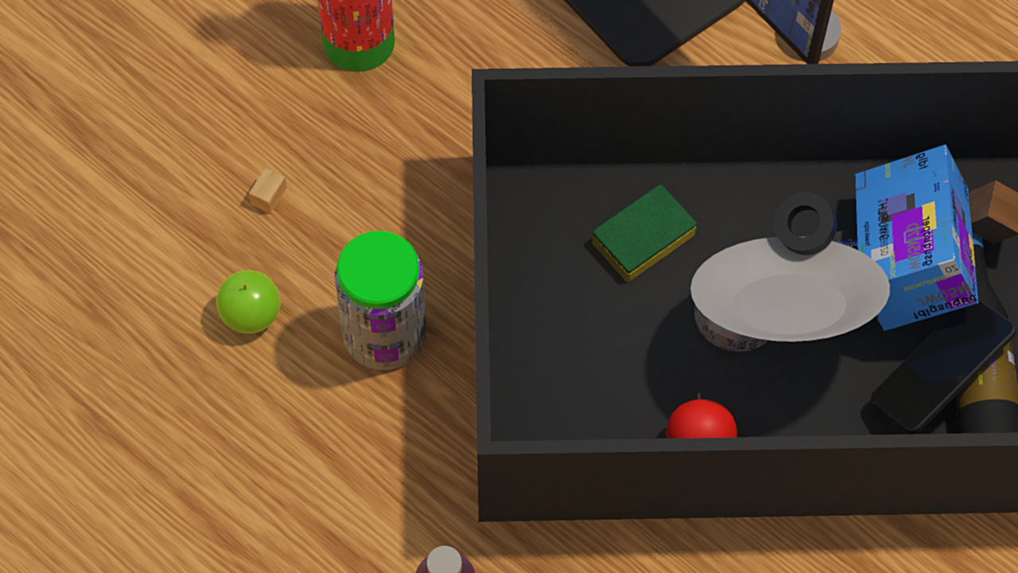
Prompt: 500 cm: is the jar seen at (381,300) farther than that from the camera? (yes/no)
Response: no

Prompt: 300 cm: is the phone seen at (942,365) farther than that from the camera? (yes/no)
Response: no

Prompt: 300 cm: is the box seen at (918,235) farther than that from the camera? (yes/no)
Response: no

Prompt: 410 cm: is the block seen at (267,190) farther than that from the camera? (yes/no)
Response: no

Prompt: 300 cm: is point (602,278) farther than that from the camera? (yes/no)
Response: no

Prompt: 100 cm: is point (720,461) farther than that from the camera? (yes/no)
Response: yes

